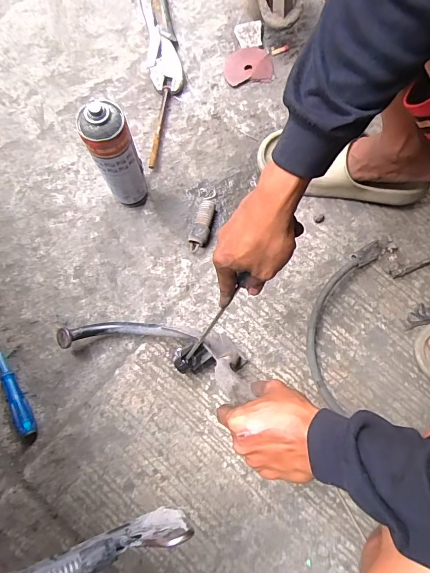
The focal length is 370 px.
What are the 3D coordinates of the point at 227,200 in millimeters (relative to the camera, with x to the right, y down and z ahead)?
(24, -156, 667)

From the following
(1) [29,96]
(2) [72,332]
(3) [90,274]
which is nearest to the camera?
(2) [72,332]

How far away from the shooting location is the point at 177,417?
23.10 inches

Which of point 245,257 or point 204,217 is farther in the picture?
point 204,217

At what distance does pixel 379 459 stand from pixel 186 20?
83.3 cm

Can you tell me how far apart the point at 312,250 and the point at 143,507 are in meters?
0.49

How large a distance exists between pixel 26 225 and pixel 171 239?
10.54 inches

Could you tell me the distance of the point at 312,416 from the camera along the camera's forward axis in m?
0.35

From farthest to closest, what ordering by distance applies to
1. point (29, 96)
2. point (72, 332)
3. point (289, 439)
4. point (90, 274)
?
1. point (29, 96)
2. point (90, 274)
3. point (72, 332)
4. point (289, 439)

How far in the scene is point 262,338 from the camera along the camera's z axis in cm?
60.9

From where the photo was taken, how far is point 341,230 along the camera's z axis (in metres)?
0.65

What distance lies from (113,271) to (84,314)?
0.09 meters

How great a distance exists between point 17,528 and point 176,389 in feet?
1.03

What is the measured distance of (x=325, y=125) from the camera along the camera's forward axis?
0.899ft

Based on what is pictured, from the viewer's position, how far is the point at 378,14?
23.8 cm

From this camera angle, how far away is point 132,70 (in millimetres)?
729

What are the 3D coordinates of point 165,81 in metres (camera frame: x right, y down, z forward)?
(-0.095, -0.391, 0.701)

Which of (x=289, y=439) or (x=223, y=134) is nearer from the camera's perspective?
(x=289, y=439)

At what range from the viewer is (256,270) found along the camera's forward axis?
37.0cm

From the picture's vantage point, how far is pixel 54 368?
0.62 metres

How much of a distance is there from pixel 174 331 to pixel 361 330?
30.9 cm

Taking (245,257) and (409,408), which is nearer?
(245,257)

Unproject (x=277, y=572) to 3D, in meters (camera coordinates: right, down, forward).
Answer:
(0.092, 0.419, 0.536)
